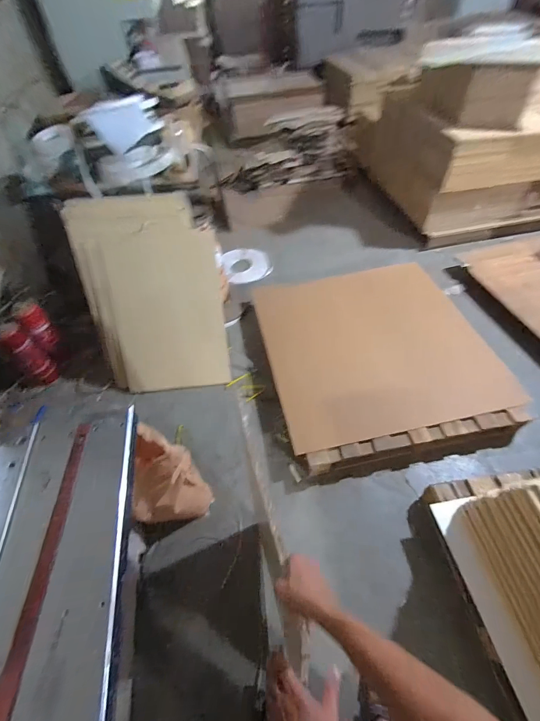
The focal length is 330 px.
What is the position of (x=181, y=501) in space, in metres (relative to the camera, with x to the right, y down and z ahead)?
(-0.359, 0.575, 1.328)

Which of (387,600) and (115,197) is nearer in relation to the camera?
(387,600)

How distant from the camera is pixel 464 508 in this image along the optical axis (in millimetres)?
1175

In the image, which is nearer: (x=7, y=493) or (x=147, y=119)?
(x=7, y=493)

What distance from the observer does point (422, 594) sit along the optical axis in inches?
46.92

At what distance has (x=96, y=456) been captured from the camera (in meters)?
0.73

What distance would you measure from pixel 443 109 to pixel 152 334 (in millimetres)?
2309

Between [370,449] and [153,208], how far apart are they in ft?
5.03

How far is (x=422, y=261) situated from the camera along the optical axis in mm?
2416

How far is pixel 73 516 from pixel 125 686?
788mm

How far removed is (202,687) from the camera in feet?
3.50

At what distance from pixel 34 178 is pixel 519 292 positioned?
2605mm

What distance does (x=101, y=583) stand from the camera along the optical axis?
570mm

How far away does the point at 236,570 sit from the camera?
1.27 m

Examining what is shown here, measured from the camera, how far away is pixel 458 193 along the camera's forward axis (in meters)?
2.17

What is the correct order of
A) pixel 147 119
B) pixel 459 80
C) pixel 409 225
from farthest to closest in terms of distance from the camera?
pixel 409 225 > pixel 459 80 > pixel 147 119

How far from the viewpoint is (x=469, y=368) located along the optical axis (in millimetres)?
1475

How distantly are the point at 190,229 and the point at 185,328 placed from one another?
0.52 m

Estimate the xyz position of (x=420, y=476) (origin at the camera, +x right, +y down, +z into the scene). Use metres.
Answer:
(0.670, 0.517, 1.451)

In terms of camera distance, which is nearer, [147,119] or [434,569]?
[434,569]

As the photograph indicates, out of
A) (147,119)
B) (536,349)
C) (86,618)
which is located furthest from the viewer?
(536,349)

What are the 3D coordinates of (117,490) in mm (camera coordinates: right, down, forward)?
(-311, 265, 666)

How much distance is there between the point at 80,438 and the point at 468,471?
4.879 ft
